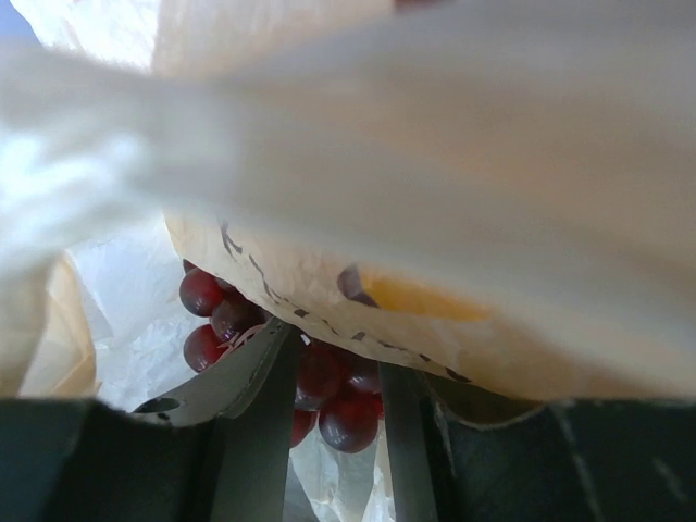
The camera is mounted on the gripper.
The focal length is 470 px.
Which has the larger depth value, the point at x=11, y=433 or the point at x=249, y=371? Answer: The point at x=249, y=371.
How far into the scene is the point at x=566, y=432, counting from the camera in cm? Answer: 3.2 cm.
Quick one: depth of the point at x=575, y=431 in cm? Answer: 3.2 cm.
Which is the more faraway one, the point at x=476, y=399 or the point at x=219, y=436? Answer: The point at x=476, y=399.
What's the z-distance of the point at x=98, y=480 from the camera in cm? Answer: 3.1 cm.
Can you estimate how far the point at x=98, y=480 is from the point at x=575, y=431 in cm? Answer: 3.3 cm.
